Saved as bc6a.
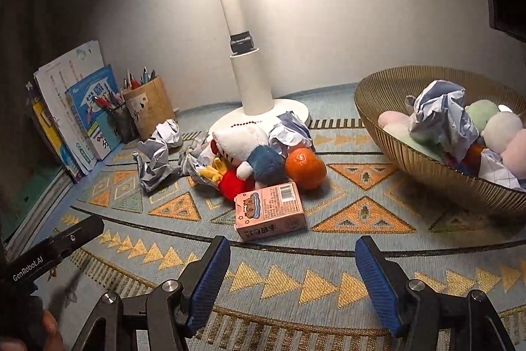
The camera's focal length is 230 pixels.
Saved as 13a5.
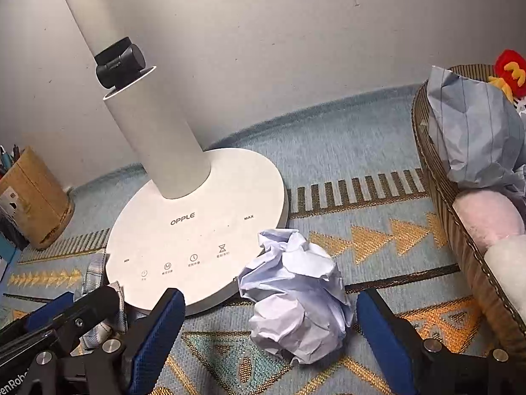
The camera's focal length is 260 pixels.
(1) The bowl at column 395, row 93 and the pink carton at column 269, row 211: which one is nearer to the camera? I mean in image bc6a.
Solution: pink carton
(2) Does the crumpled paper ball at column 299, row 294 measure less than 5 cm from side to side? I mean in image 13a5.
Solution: yes
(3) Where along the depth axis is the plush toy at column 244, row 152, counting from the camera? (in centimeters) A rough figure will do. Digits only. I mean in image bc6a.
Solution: 21
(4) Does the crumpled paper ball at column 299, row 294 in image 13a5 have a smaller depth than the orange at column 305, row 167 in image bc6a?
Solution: yes
